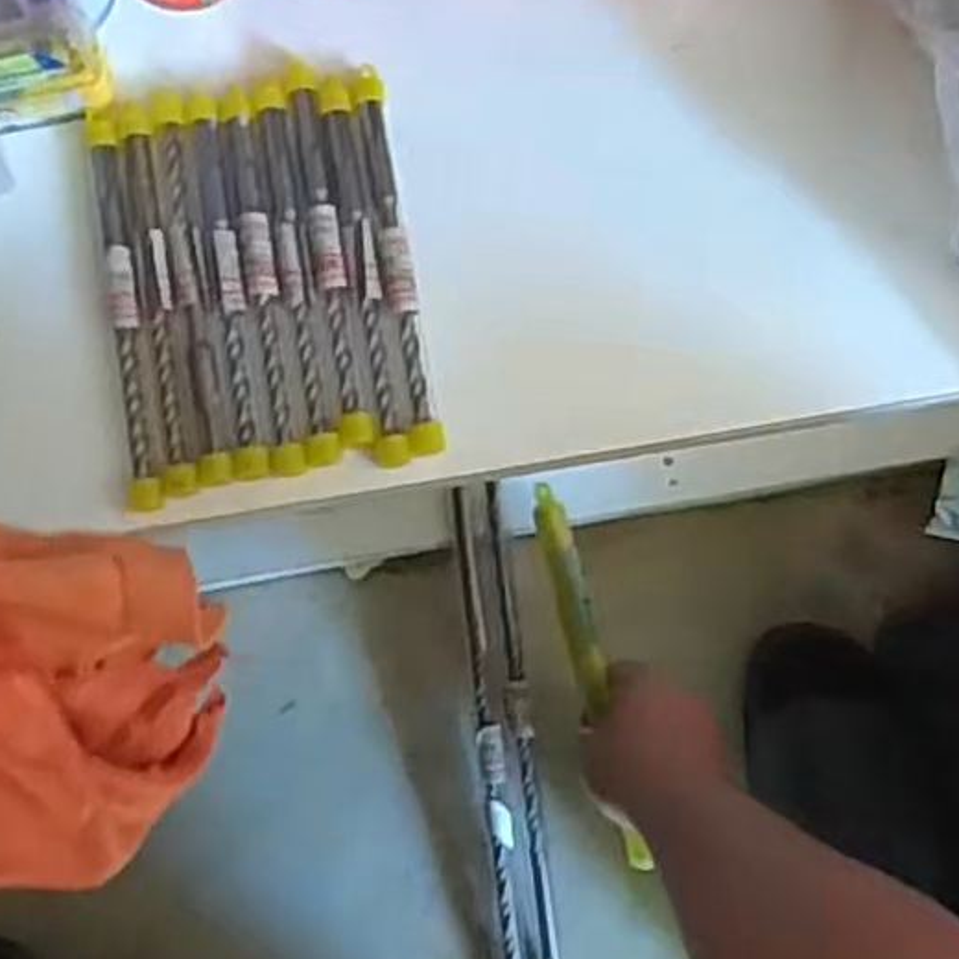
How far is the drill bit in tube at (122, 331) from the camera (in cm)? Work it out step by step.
Edge pixels: (101, 104), (148, 512)
Physical span ≈ 16.0 cm
Span in the image = √((148 - 101)² + (512 - 104)²) = 411 px
Focal length ≈ 1180 px
Depth = focal length × physical span / span in the image = 1180 × 16.0 / 411 = 45.9 cm
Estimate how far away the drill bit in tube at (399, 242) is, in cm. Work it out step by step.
Edge pixels: (360, 68), (428, 456)
Physical span ≈ 15.7 cm
Span in the image = √((428 - 360)² + (456 - 68)²) = 394 px
Depth = focal length × physical span / span in the image = 1180 × 15.7 / 394 = 47.0 cm
